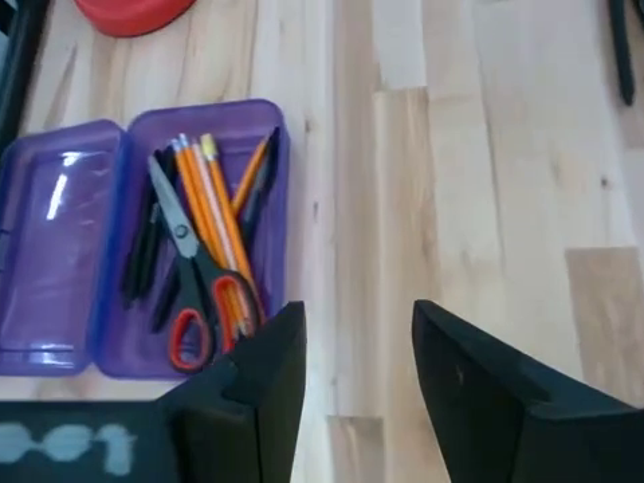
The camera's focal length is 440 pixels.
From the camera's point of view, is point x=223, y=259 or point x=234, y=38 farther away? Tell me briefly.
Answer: Point x=234, y=38, I'd say.
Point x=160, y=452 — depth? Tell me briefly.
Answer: Roughly 4 centimetres.
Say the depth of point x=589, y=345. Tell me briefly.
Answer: Roughly 29 centimetres.
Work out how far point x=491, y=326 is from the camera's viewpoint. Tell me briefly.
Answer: Point x=491, y=326 sits about 30 centimetres away.
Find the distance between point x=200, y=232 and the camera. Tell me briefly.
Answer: Approximately 34 centimetres.
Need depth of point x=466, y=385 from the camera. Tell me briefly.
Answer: About 8 centimetres.
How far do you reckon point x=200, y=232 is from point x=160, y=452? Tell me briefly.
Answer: Estimated: 32 centimetres.
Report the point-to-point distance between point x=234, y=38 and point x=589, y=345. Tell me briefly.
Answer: Approximately 40 centimetres.
